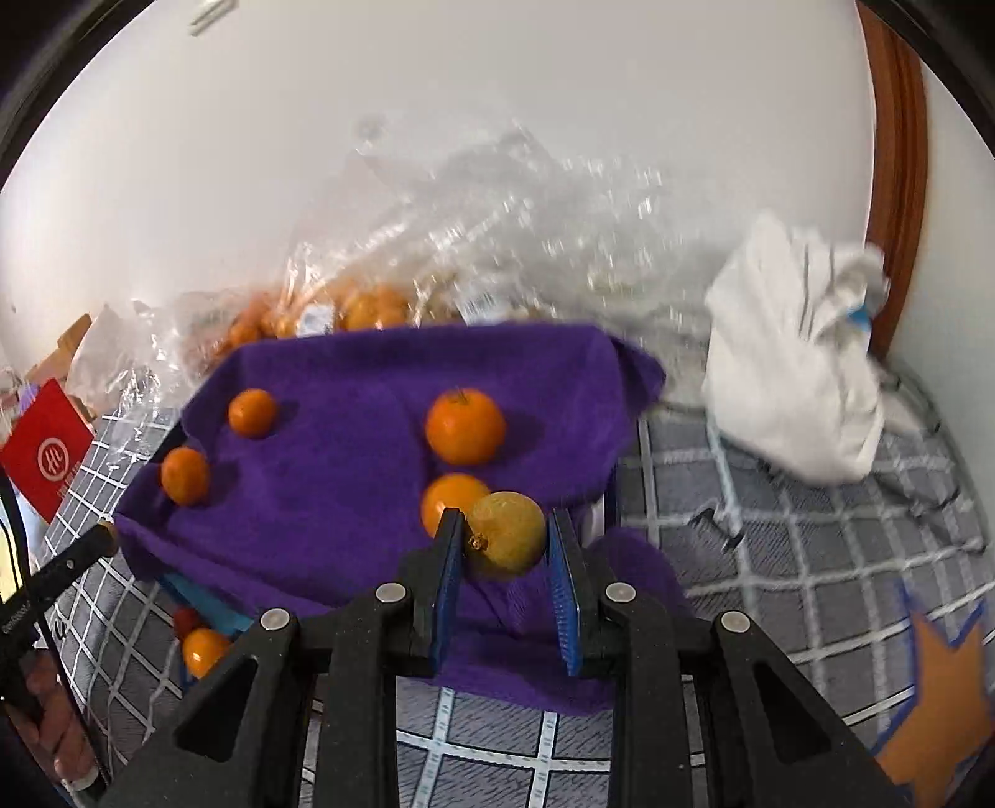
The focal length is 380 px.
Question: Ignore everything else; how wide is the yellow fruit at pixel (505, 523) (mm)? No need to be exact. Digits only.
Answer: 22

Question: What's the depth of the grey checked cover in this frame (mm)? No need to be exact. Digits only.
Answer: 137

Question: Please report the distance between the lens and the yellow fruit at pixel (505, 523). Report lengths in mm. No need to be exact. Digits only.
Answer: 106

